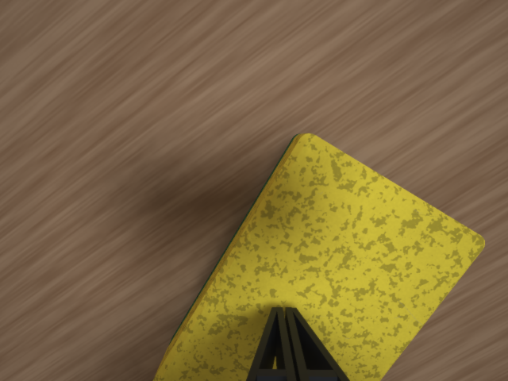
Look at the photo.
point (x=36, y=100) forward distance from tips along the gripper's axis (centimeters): 3.4
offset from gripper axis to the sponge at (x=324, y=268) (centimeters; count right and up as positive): 1.3, 1.9
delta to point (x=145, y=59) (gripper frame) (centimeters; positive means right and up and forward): -4.9, 8.6, 3.3
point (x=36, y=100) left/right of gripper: left
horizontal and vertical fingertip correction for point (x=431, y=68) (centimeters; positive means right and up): 5.4, 8.3
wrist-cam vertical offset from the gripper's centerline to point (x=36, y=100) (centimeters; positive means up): 7.2
